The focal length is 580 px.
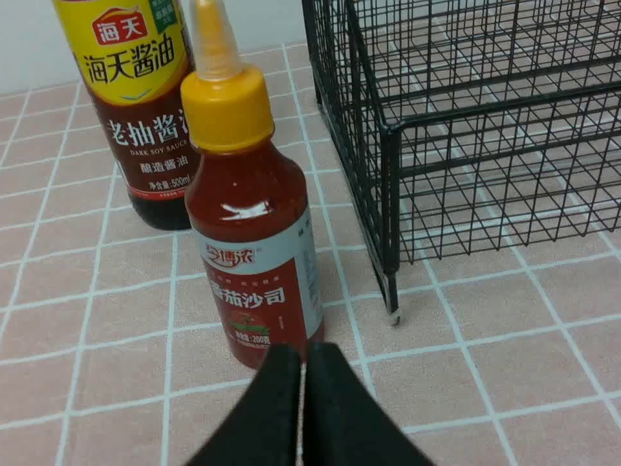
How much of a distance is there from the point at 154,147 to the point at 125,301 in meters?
0.089

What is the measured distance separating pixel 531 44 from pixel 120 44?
14.68 inches

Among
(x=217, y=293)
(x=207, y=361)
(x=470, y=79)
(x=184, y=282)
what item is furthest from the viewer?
(x=470, y=79)

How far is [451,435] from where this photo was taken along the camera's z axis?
25.3 cm

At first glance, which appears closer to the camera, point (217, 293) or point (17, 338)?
point (217, 293)

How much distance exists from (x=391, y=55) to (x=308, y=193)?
20.4 centimetres

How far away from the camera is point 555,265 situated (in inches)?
12.61

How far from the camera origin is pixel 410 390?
271 mm

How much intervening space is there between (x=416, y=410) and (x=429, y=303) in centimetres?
6.4

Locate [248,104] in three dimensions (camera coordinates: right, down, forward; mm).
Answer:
(-21, -45, 202)

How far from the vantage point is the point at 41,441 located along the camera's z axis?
271 millimetres

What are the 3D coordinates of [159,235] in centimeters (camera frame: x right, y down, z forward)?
(-9.8, 0.1, 37.5)

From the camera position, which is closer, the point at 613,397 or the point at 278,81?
the point at 613,397

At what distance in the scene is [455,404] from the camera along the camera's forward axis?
10.39 inches

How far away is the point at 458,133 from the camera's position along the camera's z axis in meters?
0.424

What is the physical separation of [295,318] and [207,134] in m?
0.100

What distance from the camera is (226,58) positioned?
7.77 inches

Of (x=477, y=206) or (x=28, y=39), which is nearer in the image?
(x=477, y=206)

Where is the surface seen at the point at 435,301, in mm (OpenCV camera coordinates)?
(66, 36, 310)

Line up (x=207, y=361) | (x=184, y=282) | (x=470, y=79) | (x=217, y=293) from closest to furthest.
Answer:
1. (x=217, y=293)
2. (x=207, y=361)
3. (x=184, y=282)
4. (x=470, y=79)

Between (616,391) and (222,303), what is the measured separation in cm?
17.7

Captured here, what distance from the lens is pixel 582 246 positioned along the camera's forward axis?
33.0cm

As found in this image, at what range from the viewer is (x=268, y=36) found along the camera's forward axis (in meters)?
0.568
